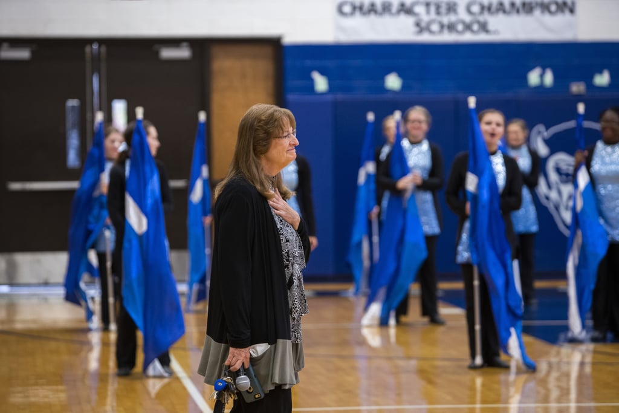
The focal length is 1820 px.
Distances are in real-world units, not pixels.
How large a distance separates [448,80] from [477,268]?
1188 cm

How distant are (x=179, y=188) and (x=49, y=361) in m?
10.3

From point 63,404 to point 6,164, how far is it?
42.6ft

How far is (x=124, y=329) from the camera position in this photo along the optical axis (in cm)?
1293

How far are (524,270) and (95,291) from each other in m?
5.94

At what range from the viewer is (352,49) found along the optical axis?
24391 millimetres

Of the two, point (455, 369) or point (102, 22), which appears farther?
point (102, 22)

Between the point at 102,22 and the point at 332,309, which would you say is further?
the point at 102,22

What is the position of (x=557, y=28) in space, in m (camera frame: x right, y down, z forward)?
(3.38, -2.43, 24.86)

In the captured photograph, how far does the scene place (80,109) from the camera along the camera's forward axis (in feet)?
78.4

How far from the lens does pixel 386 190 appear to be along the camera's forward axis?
63.7ft

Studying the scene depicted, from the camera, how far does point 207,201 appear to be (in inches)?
800

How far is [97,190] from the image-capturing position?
1753 centimetres

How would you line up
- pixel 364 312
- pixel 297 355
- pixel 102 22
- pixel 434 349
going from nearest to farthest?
pixel 297 355, pixel 434 349, pixel 364 312, pixel 102 22

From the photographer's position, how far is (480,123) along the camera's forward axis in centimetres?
1334

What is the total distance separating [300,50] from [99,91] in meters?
2.72

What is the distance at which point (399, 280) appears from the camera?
17.0m

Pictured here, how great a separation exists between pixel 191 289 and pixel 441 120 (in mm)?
5247

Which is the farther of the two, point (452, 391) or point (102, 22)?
point (102, 22)

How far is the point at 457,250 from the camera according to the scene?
13.2 metres

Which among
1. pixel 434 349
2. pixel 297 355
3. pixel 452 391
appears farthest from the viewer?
pixel 434 349

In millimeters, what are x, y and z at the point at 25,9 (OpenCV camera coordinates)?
(-3662, -2530, 23484)

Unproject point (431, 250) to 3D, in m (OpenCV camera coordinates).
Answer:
(1.18, 0.42, 17.64)
